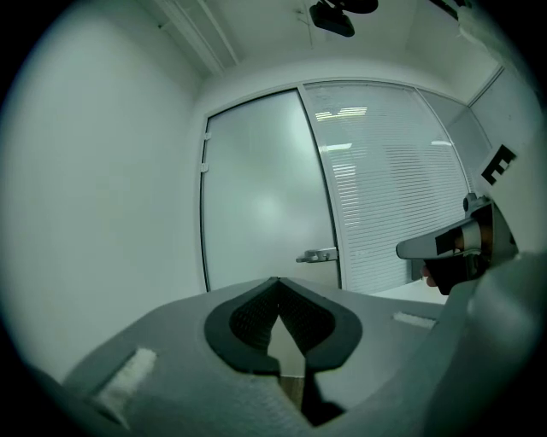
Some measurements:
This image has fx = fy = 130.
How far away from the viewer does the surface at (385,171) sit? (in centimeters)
61.9 centimetres
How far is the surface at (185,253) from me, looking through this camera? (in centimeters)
80.1 centimetres
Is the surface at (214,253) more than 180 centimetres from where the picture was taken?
no
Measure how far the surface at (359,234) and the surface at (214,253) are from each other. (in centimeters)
89.8 centimetres
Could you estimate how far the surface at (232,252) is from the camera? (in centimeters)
77.5 centimetres
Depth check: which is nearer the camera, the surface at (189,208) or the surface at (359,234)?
the surface at (359,234)
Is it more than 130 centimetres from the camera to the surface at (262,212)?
no
